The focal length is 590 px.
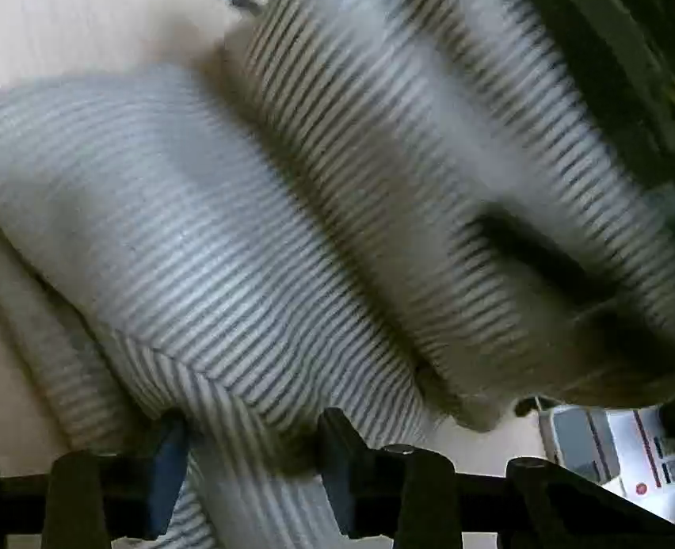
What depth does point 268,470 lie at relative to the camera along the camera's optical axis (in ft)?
0.46

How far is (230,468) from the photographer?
137 millimetres

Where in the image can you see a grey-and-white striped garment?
(217, 250)

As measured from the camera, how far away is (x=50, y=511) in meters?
0.07

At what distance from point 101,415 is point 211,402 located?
0.03m

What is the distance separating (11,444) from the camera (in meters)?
0.14

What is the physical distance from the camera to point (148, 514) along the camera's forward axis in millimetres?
93

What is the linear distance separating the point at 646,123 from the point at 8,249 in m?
0.36

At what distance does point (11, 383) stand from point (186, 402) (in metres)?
0.05

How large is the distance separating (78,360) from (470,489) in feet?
0.33

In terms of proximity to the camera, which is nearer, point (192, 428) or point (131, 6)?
point (192, 428)

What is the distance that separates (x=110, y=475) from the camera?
0.312 ft

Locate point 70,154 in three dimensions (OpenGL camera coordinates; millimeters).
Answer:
(-70, 32, -144)

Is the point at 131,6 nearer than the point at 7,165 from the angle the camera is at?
No

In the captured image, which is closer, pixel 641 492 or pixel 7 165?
pixel 7 165

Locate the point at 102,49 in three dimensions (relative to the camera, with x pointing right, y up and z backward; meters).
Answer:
(-0.101, 0.100, -0.234)

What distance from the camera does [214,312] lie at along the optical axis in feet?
0.46

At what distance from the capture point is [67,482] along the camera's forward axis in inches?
3.31
